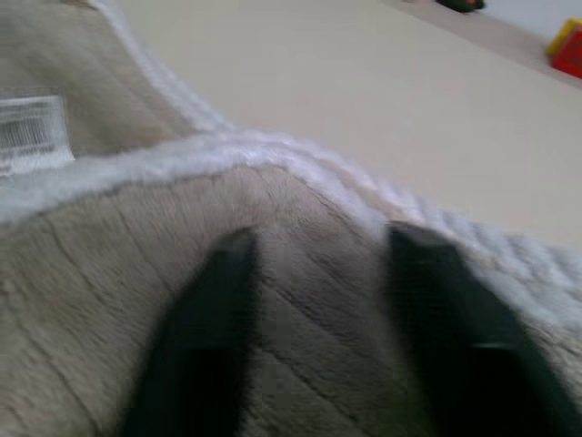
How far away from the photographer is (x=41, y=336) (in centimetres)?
7.2

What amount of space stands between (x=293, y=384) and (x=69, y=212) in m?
0.07

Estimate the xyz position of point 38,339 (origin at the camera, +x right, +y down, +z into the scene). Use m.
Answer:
(-0.050, 0.024, 0.071)

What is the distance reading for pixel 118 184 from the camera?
9.9 centimetres

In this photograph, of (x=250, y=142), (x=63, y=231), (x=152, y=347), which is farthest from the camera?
(x=250, y=142)

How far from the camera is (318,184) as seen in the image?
0.12 metres

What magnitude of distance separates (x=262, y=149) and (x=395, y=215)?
0.05 m

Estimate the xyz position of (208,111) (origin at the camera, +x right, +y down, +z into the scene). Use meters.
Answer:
(-0.032, -0.043, 0.144)

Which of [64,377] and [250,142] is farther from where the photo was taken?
[250,142]

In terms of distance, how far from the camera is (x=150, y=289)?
0.273 ft

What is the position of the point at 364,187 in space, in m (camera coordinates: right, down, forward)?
(0.026, -0.011, 0.124)

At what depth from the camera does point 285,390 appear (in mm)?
76

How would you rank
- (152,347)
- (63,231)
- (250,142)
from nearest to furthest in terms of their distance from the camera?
(152,347)
(63,231)
(250,142)

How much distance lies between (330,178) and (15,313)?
9.1 cm

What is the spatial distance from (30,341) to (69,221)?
2.9 centimetres

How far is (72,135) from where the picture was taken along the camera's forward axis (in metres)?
0.12

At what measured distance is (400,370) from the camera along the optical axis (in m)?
0.08

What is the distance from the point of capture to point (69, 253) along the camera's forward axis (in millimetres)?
83

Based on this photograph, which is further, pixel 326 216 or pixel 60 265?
pixel 326 216

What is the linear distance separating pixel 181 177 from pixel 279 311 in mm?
49

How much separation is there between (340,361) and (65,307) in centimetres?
6.1

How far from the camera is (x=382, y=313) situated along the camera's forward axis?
9.2cm
